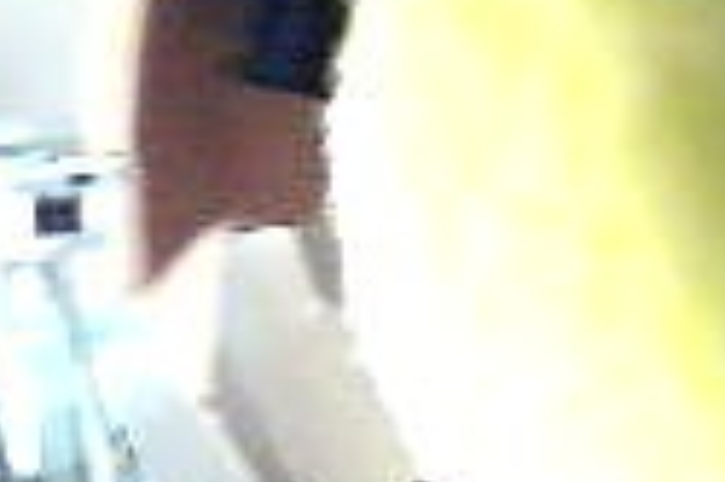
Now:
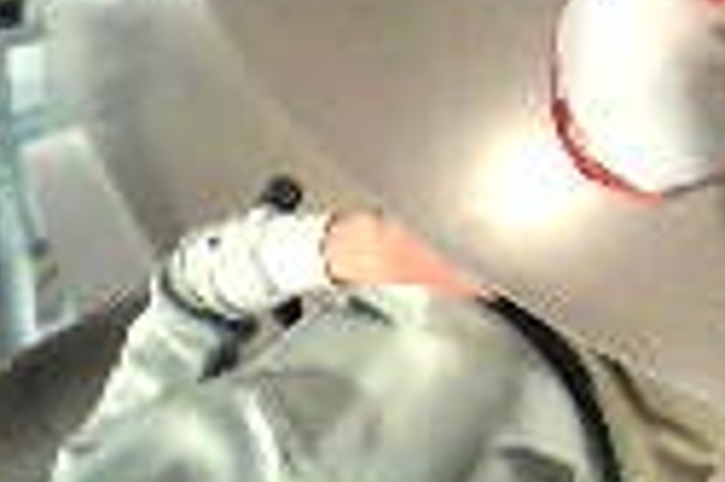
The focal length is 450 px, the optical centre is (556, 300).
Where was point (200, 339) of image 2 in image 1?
out of view
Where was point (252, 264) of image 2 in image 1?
out of view
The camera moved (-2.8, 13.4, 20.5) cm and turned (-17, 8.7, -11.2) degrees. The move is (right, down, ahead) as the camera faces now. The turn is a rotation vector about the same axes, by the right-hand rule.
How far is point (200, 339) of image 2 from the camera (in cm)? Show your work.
In image 1: out of view, so can't triangulate
Depth by eye ≈ 37.1 cm
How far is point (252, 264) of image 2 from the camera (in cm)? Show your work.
In image 1: out of view, so can't triangulate
Depth by eye ≈ 34.3 cm
